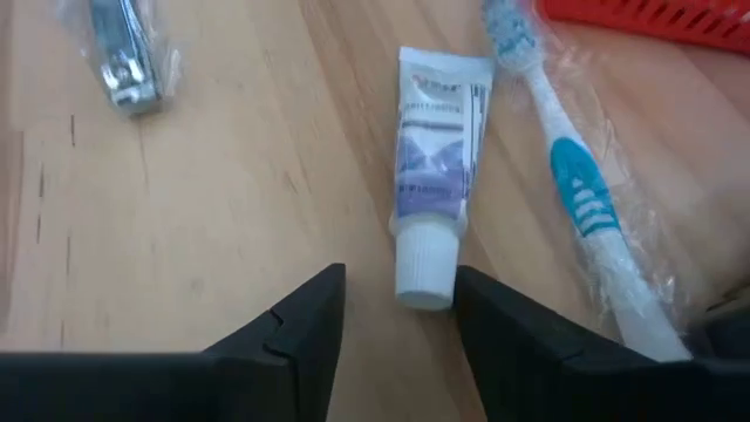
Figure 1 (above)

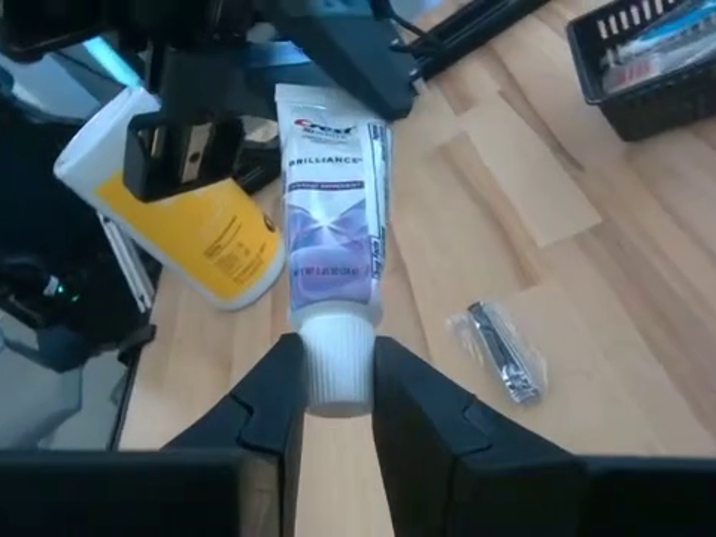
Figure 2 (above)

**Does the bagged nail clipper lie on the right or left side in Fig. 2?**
Right.

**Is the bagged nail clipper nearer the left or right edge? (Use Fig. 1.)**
Left.

